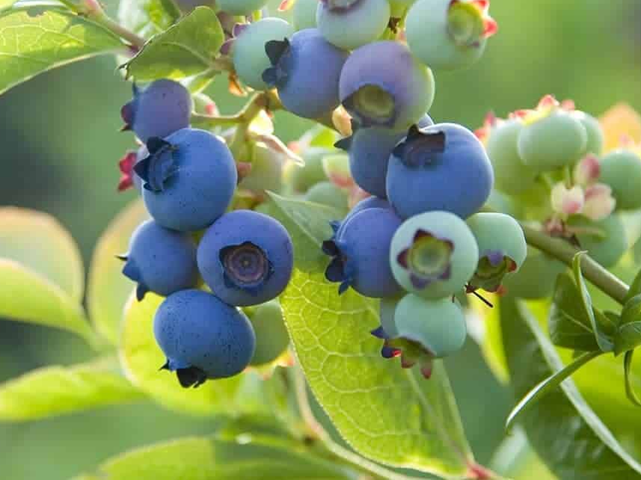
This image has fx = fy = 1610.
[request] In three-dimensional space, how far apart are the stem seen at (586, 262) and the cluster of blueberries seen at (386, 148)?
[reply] ~3.6 cm
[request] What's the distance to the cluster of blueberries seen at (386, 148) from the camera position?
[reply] ~20.7 cm
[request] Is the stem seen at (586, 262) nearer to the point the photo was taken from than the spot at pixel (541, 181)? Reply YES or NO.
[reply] YES
